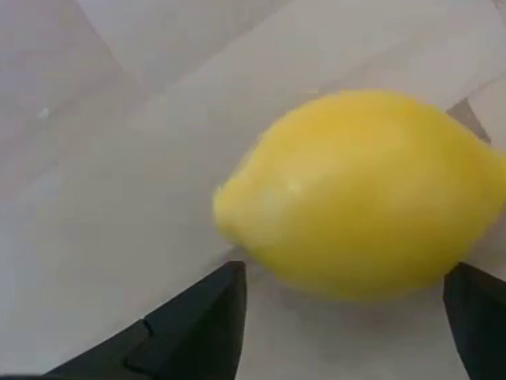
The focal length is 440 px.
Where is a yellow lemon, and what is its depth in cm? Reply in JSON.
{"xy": [367, 191], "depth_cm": 9.1}
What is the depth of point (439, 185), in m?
0.092
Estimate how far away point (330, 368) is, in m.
0.121
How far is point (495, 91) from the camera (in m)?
0.111
